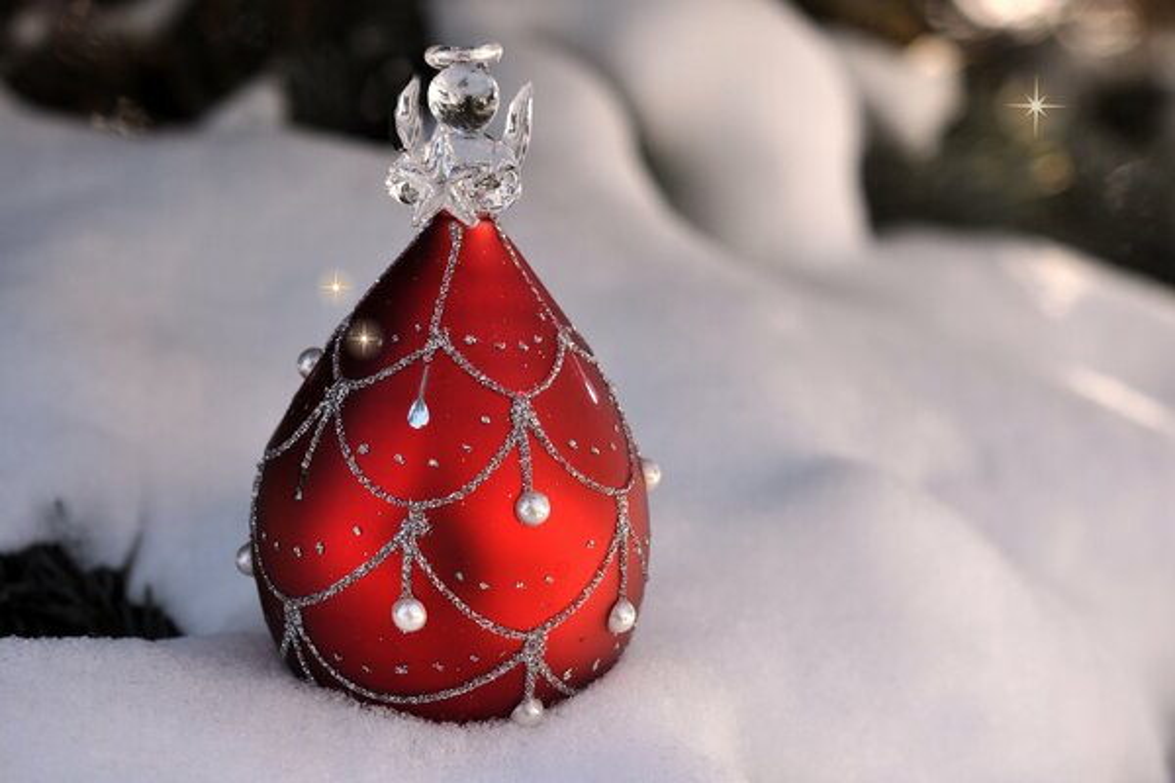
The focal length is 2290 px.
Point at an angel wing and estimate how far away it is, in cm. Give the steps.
Pixel: (519, 124)
Edges: (519, 165), (523, 85)
Span in pixels = √((523 − 519)² + (165 − 85)²) = 80 px
Actual span ≈ 1.6 cm
Depth = focal length × actual span ÷ span in pixels = 2290 × 1.6 ÷ 80 = 45.8 cm
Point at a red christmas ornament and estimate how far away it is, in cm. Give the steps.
Pixel: (455, 459)
Edges: (449, 717), (461, 53)
Span in pixels = √((461 − 449)² + (717 − 53)²) = 664 px
Actual span ≈ 12.9 cm
Depth = focal length × actual span ÷ span in pixels = 2290 × 12.9 ÷ 664 = 44.5 cm
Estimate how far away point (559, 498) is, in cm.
44.5
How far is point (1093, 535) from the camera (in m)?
0.597
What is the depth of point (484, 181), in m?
0.452
